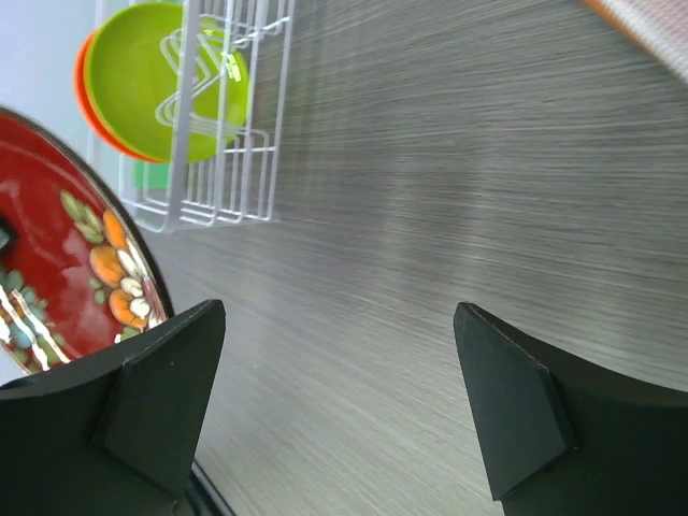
Tell me how far into the scene the orange plate at <79, 70> sits, measured from the camera.
a) 79.4 cm
b) 160.8 cm
c) 325.8 cm
d) 39.2 cm
Answer: d
When you look at this picture and think about how far things are from the camera, which would you say is nearer, the lime green plate at <161, 75> or the red plate at <65, 247>?
a) the lime green plate
b) the red plate
Answer: b
Is the spot at pixel <286, 418> further away from the camera than the spot at pixel <633, 304>?
a) No
b) Yes
Answer: b
Is it more than 23 cm from the camera to the spot at pixel <4, 169>?
a) No
b) Yes
Answer: a
